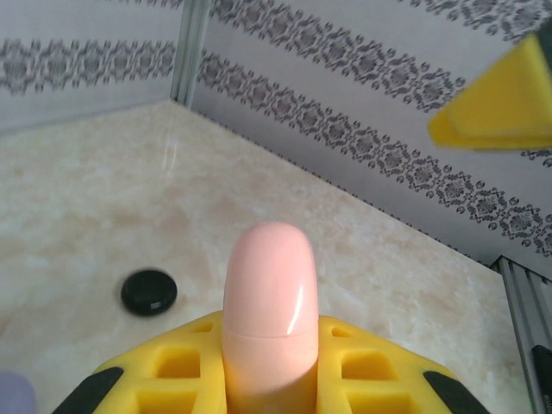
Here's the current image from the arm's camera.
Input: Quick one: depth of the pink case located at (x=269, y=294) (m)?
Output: 0.064
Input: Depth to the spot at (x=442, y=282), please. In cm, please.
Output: 49.0
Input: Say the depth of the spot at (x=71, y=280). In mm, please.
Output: 307
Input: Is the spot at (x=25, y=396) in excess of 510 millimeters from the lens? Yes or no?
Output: no
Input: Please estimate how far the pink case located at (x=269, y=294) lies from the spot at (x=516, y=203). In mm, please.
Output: 654
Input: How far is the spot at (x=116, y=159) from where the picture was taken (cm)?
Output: 48.1
